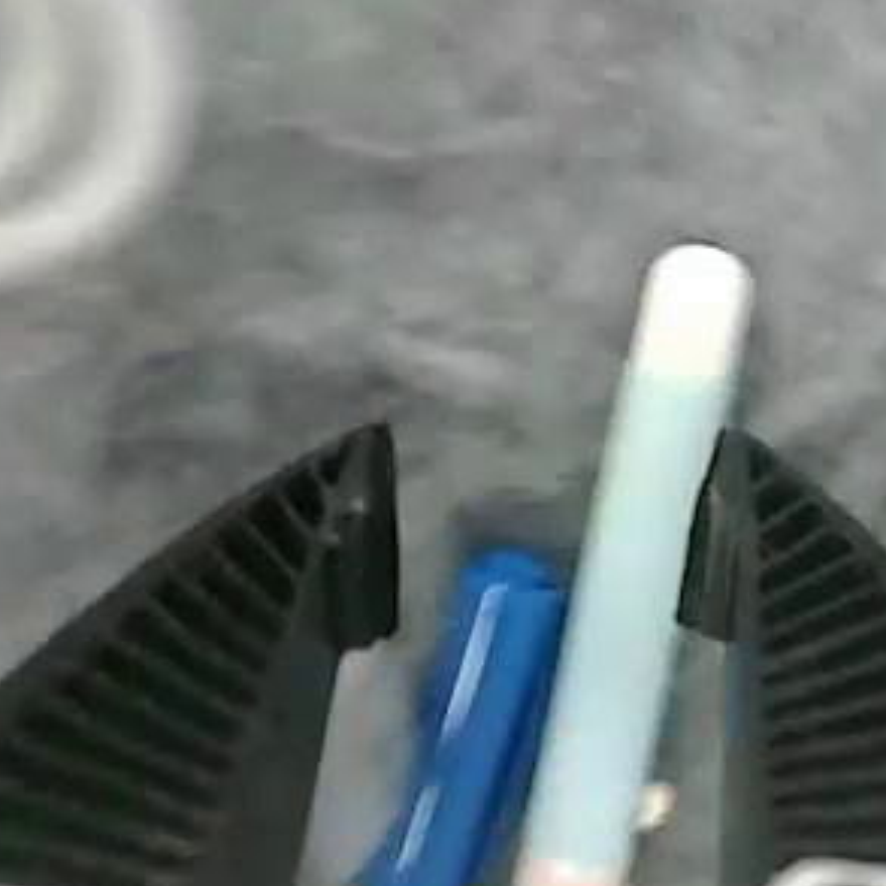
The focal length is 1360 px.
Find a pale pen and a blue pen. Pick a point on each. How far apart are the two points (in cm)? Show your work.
Pale pen: pixel (624, 557), depth ≈ 16.0 cm
Blue pen: pixel (458, 754), depth ≈ 16.0 cm
Offset in the image plane ≈ 3.0 cm
Depth offset = 16.0 - 16.0 = 0.0 cm
Straight-line distance = √(offset in the image plane² + depth offset²) = √(3.0² + 0.0²) = 3.0 cm
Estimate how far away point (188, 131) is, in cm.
17.3
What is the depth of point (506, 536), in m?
0.166
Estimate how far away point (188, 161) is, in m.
0.172
